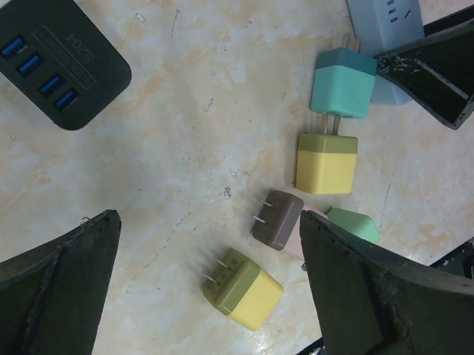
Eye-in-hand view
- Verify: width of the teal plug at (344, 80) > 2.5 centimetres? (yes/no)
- Yes
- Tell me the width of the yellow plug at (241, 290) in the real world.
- 5.0 centimetres
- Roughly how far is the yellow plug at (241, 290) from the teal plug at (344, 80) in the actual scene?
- 16.6 centimetres
